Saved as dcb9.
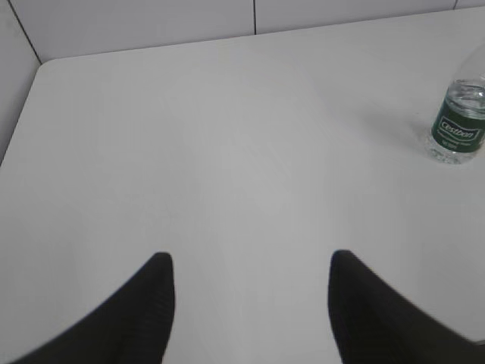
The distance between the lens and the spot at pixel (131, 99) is 59 centimetres.
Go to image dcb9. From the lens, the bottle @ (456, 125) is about 42 centimetres away.
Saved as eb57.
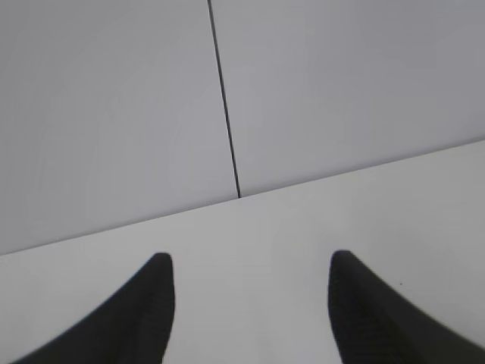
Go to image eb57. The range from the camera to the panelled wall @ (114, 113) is 39 centimetres.
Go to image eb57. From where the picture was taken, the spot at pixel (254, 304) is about 35 centimetres away.
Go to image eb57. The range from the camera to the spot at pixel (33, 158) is 40 centimetres.
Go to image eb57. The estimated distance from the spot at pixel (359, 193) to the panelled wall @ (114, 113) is 30 centimetres.
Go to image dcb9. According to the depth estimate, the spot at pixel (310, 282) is 37 centimetres from the camera.
